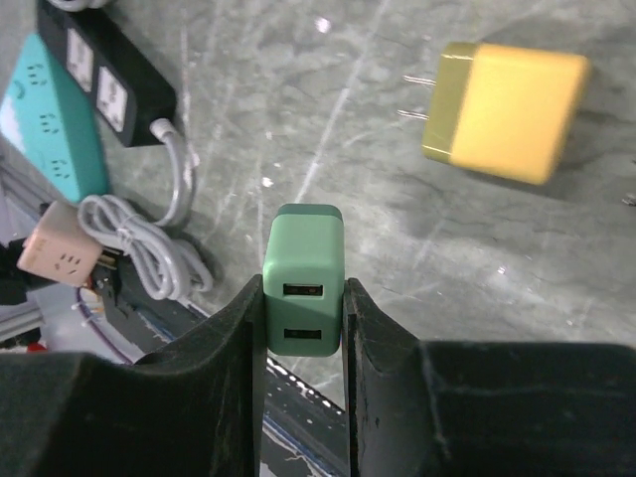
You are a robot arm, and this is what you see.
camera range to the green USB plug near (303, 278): 12 centimeters
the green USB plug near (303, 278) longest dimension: 5 centimeters
